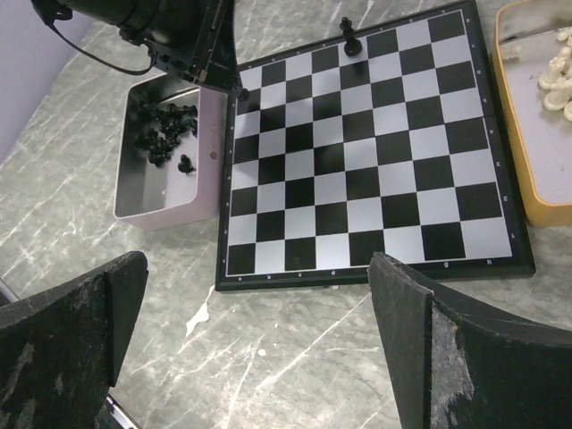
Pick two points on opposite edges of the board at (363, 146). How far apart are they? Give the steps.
Real size ≈ 27.7 cm
Edge pixels: (225, 156), (502, 137)
Size in pixels = √((502 − 225)² + (156 − 137)²) = 278 px
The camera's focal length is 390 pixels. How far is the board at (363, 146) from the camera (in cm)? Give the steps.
Distance from the camera = focal length × real size ÷ size in pixels = 390 × 27.7 ÷ 278 = 38.9 cm
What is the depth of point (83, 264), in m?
0.51
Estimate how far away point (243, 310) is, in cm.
39.4
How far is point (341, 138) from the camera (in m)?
0.40
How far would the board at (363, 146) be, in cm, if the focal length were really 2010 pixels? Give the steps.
Distance from the camera = focal length × real size ÷ size in pixels = 2010 × 27.7 ÷ 278 = 200.3 cm
